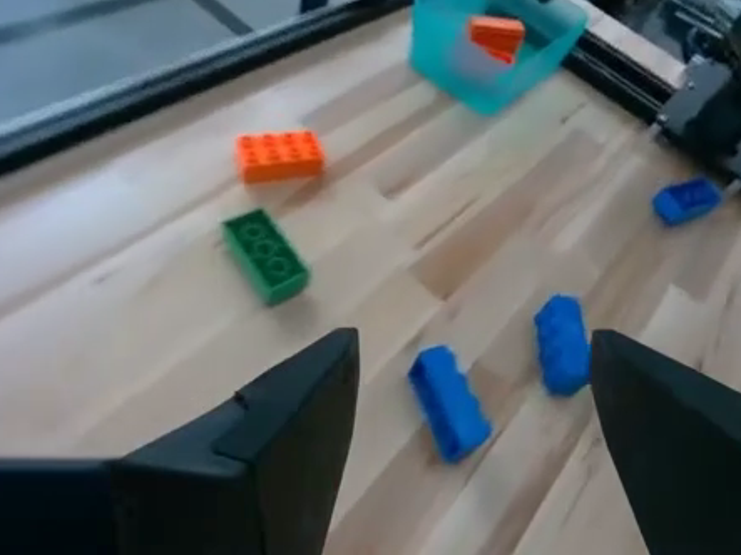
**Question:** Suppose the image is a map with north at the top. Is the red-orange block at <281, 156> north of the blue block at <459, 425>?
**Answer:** yes

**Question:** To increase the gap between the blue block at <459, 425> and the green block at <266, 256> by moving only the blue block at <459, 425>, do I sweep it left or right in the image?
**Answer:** right

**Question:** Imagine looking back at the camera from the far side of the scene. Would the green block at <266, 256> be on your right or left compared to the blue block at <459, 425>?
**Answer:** right

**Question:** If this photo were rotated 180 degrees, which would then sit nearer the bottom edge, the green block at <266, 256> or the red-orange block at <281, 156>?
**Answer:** the red-orange block

